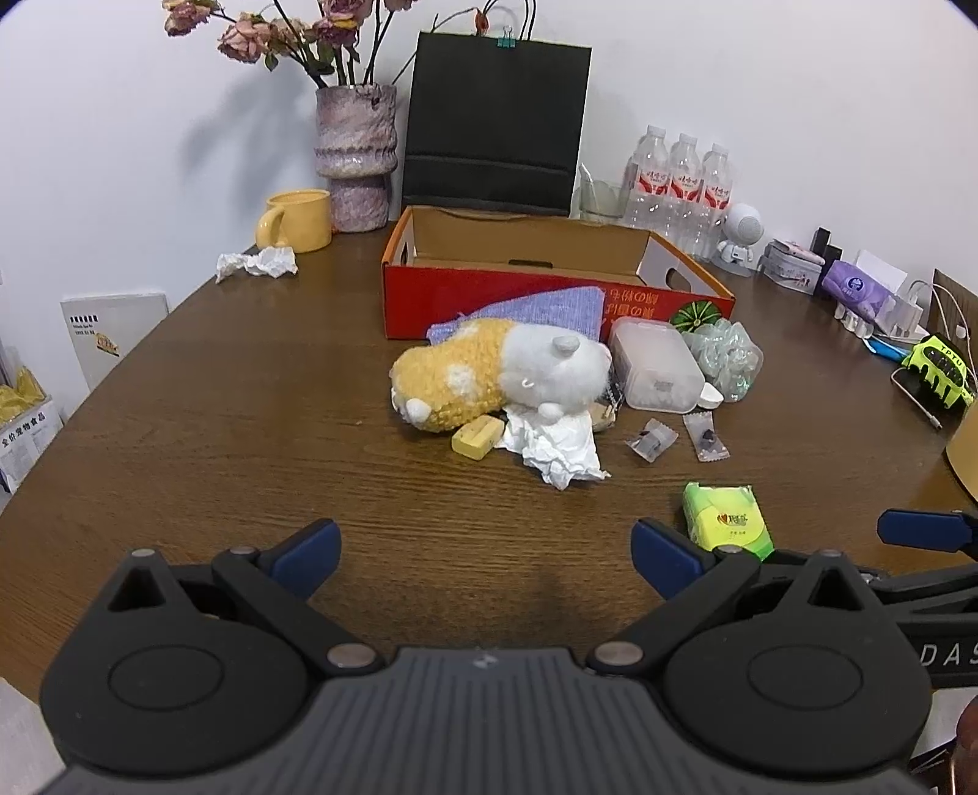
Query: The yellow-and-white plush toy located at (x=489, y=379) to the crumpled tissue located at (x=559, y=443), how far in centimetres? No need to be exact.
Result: 6 cm
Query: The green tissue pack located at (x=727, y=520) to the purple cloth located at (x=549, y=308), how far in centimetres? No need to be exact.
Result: 20 cm
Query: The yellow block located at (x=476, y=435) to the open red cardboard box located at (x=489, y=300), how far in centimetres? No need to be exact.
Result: 14 cm
